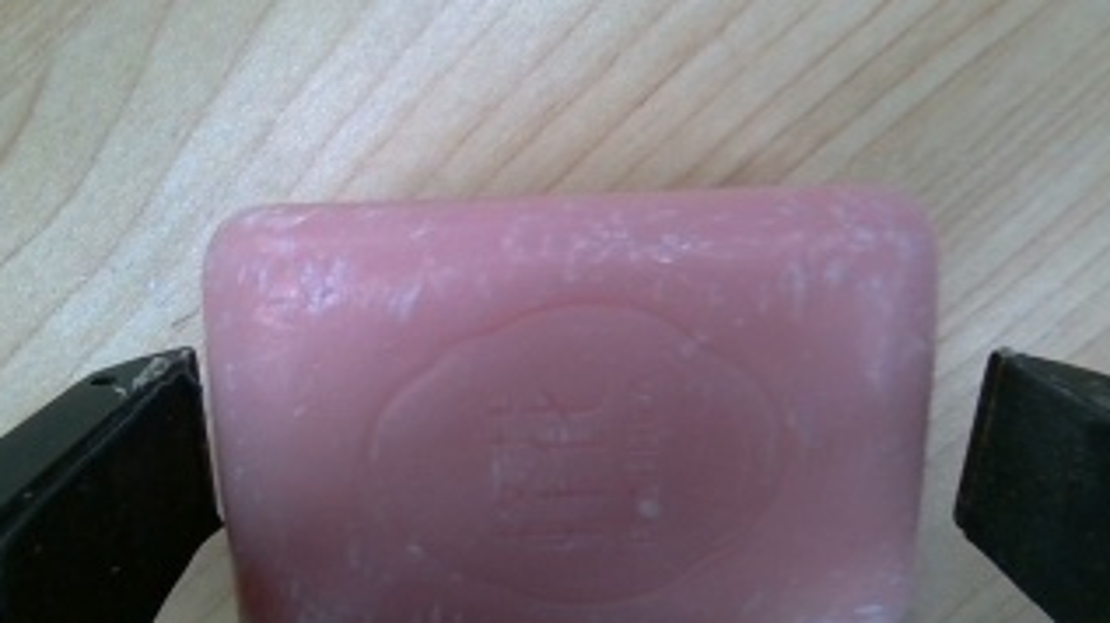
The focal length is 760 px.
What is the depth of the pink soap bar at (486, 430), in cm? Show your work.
Real size ≈ 6.6 cm
Edges: (215, 439), (926, 418)
Apparent size = √((926 - 215)² + (439 - 418)²) = 711 px
Distance = focal length · real size / apparent size = 760 · 6.6 / 711 = 7.1 cm
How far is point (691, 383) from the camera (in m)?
0.07
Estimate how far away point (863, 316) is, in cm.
6.8
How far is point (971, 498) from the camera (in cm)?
7.7
